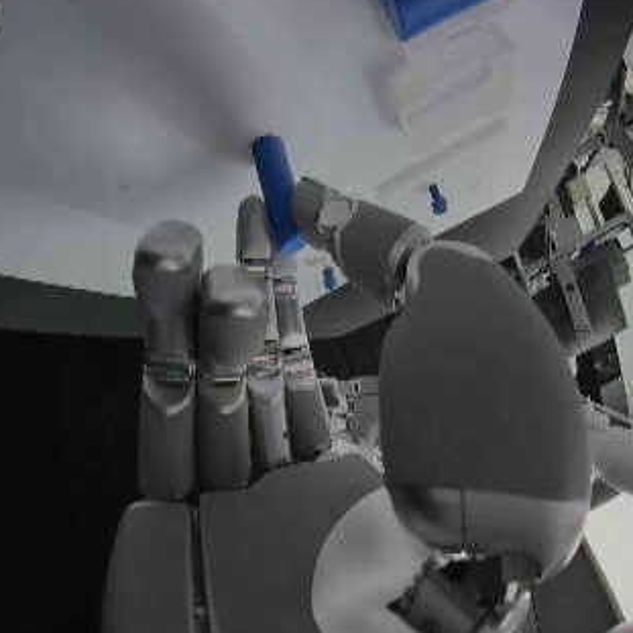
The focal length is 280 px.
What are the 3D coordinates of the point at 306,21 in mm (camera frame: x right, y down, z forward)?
(-6, -91, 81)

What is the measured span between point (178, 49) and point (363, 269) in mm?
93

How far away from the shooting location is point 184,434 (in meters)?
0.07

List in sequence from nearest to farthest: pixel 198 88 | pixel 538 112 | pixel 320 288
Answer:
pixel 198 88, pixel 538 112, pixel 320 288

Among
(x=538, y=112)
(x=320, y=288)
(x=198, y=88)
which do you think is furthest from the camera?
(x=320, y=288)

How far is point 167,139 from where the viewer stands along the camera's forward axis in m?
0.11

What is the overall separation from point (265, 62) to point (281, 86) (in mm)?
14

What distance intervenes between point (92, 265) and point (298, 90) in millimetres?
177

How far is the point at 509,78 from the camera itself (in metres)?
0.12

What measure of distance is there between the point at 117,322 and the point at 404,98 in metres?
0.33

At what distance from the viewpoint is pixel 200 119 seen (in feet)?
0.34

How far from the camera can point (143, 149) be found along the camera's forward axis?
105mm

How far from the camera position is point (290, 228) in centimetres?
11.2

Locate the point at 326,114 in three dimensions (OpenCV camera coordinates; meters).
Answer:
(0.004, -0.083, 0.126)

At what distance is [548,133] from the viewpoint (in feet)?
0.57

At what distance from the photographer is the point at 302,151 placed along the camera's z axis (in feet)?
0.48

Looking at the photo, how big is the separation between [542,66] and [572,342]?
47.25 inches

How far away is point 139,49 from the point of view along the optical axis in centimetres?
6.7

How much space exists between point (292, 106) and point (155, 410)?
0.12 m

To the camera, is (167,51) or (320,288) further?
(320,288)

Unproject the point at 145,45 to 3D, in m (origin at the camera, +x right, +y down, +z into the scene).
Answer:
(-0.062, -0.074, 0.067)

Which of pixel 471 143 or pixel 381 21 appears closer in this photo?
pixel 381 21

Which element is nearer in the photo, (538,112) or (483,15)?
(483,15)
